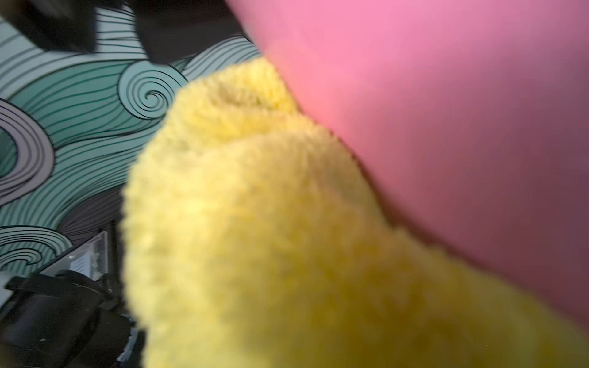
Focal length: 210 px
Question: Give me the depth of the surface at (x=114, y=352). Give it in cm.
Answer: The surface at (x=114, y=352) sits about 27.0 cm away.

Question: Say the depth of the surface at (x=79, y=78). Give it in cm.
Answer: Somewhere near 38.7 cm.

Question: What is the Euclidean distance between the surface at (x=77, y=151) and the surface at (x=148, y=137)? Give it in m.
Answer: Estimated: 0.126 m.

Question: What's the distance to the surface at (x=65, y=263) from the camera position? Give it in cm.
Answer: That's 44.4 cm.

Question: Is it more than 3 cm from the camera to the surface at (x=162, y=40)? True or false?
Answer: True.

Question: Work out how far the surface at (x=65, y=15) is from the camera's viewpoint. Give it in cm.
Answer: 5.7 cm, roughly.

